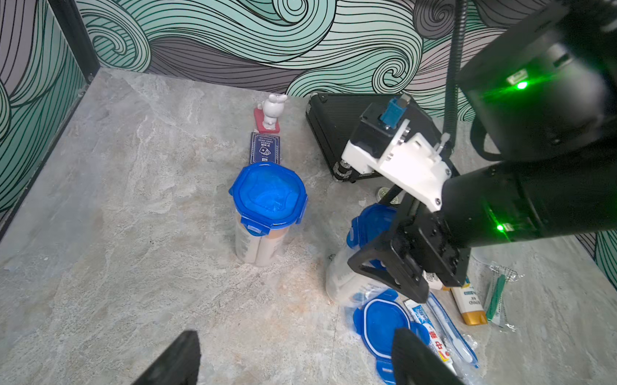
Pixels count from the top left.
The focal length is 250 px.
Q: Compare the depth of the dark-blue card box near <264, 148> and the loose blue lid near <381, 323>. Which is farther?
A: The dark-blue card box.
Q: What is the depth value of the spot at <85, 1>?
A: About 44.6 cm.
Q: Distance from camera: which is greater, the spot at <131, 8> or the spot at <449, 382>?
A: The spot at <131, 8>.
